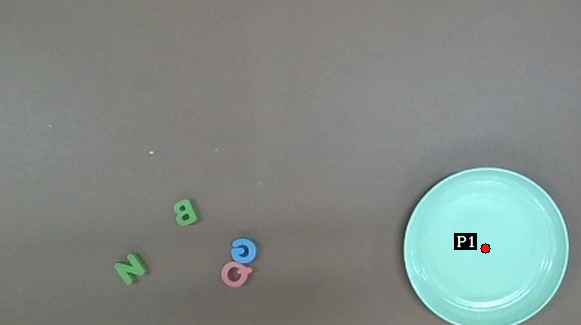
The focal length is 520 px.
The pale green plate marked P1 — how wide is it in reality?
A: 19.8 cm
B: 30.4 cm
A: 19.8 cm
